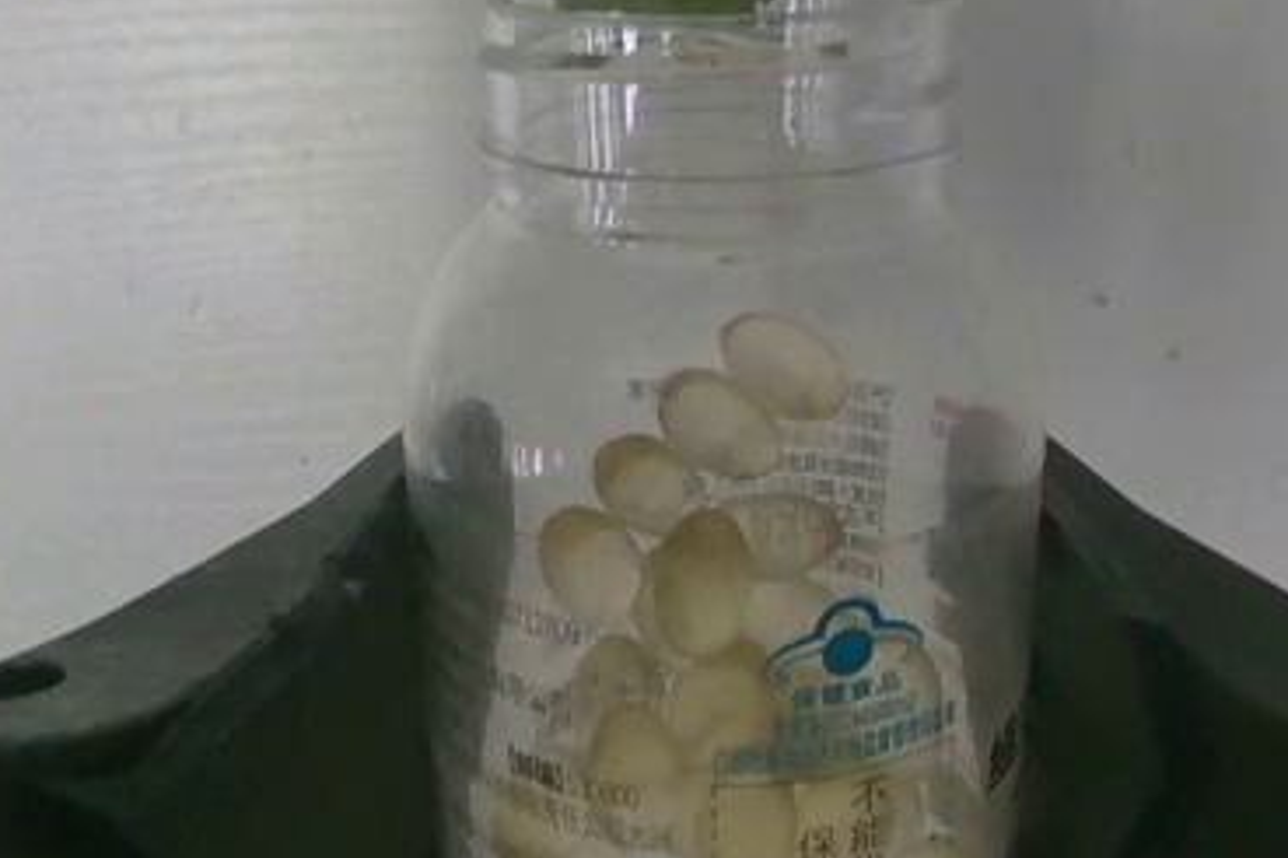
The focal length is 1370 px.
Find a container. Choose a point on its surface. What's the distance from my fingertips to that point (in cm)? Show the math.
Where the fingertips would meet: pixel (730, 423), depth ≈ 14.9 cm
Container: pixel (726, 425), depth ≈ 9.2 cm
Ahead = object depth − fingertip depth = 9.2 − 14.9 = -5.7 cm
Right of the fingertips ≈ 0.0 cm
Down from the fingertips ≈ -0.7 cm
Total distance = √(ahead² + right² + down²) = √((-5.7)² + 0.0² + (-0.7)²) = 5.7 cm
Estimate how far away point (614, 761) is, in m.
0.095
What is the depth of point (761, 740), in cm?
9.4
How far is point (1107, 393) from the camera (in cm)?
23.9
